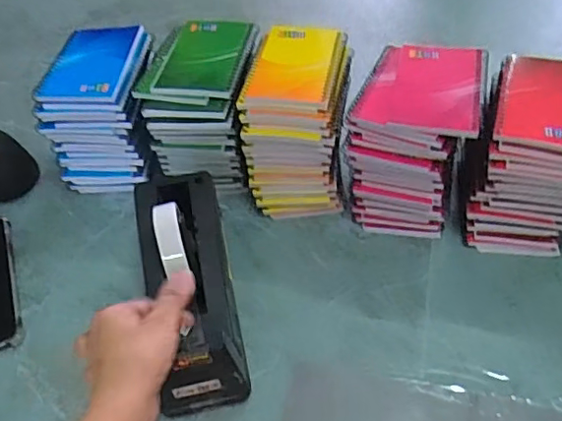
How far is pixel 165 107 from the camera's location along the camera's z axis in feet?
1.851

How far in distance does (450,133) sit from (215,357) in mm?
281

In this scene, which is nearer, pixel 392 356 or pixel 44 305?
pixel 392 356

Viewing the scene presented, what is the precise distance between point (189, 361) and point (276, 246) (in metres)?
0.198

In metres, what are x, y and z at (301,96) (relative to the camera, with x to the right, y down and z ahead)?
(0.020, -0.111, 0.538)

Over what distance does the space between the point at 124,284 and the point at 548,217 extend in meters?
0.432

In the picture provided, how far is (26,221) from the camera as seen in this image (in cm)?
63.1

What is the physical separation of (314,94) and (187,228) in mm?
179

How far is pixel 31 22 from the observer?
1.002 meters

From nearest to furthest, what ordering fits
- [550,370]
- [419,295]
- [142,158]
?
[550,370]
[419,295]
[142,158]

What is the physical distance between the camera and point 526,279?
54.3 cm

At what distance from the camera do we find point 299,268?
22.28 inches

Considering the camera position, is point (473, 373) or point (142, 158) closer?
point (473, 373)

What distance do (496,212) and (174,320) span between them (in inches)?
13.24

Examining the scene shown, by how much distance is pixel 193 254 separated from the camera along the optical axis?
0.481 metres

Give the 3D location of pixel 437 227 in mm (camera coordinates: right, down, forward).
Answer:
(164, 18, 576)

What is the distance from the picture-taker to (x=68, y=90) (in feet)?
1.883

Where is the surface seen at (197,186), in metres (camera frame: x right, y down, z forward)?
(-0.082, -0.024, 0.536)

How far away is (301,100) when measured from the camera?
1.758 feet

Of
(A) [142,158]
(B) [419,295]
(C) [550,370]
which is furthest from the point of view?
(A) [142,158]

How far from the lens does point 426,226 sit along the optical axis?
581mm

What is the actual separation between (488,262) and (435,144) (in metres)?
0.146

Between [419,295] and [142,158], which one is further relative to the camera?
[142,158]
